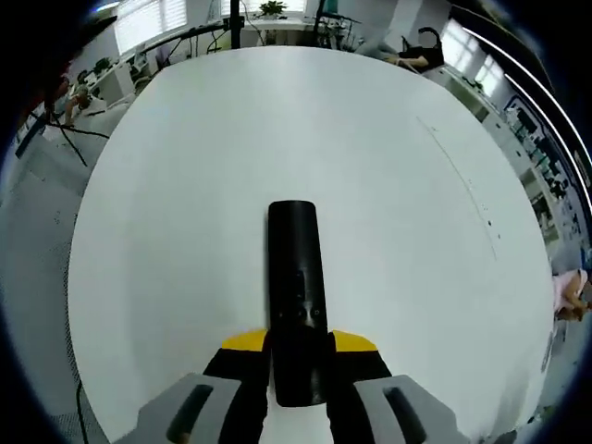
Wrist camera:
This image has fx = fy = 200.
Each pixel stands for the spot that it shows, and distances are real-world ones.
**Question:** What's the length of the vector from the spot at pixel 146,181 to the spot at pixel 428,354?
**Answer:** about 34.9 cm

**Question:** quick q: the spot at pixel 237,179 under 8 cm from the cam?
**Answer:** no

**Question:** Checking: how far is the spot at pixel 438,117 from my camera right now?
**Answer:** about 31.0 cm

